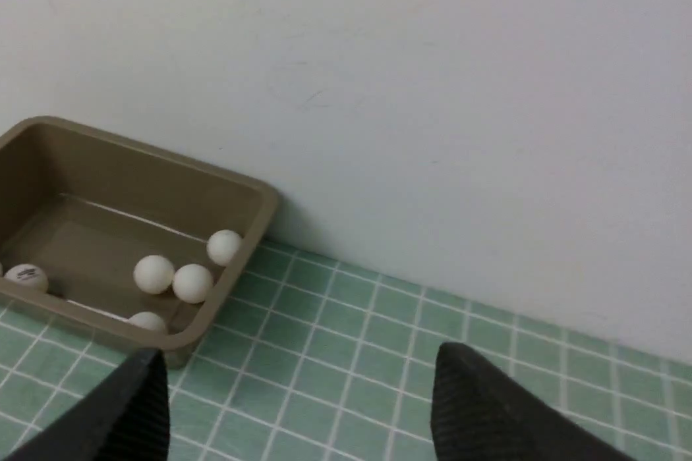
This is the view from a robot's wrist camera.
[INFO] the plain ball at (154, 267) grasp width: 39 mm
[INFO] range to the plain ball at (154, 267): 595 mm
